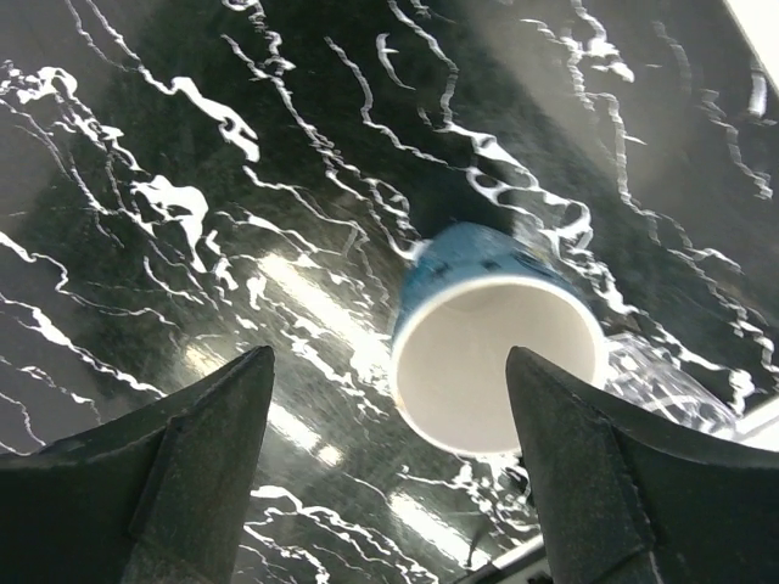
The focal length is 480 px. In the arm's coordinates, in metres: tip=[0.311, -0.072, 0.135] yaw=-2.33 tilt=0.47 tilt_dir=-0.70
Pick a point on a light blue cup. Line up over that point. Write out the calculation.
Light blue cup: pixel (458, 377)
Where the gripper would land: (398, 242)
Offset right in the picture: about 0.029 m
Offset up in the picture: about -0.044 m
Picture right, in the arm's axes = (cos(yaw), sin(yaw)) = (cos(-2.33), sin(-2.33)) = (-0.688, -0.725)
Picture up, in the arm's axes = (-sin(yaw), cos(yaw)) = (0.725, -0.688)
Move = offset right * picture right + offset up * picture up = 0.029 * (-0.688, -0.725) + (-0.044) * (0.725, -0.688) = (-0.052, 0.009) m
Target = tip + move = (0.311, -0.072) + (-0.052, 0.009) = (0.259, -0.063) m
Length of the move = sqrt((-0.052)^2 + 0.009^2) = 0.053 m
Already lined up (within 0.02 m)? 0.053 >= 0.02, so no
